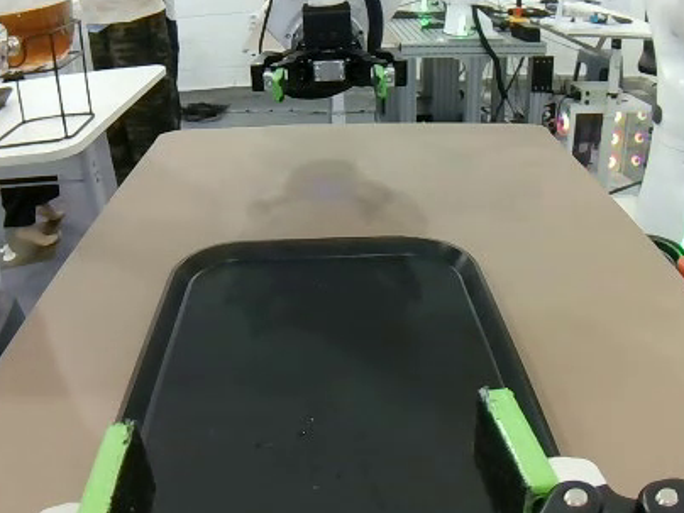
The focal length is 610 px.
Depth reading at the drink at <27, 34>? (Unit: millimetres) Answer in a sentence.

Looking through the camera, the drink at <27, 34> is about 786 millimetres away.

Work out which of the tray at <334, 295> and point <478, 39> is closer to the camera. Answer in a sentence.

Of the tray at <334, 295> and point <478, 39>, the shallower in depth is the tray at <334, 295>.

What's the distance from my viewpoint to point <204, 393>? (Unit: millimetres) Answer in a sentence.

From the viewpoint of this photo, point <204, 393> is 404 millimetres away.

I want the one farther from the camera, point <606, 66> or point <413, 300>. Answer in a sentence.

Between point <413, 300> and point <606, 66>, the one that lies farther from the camera is point <606, 66>.

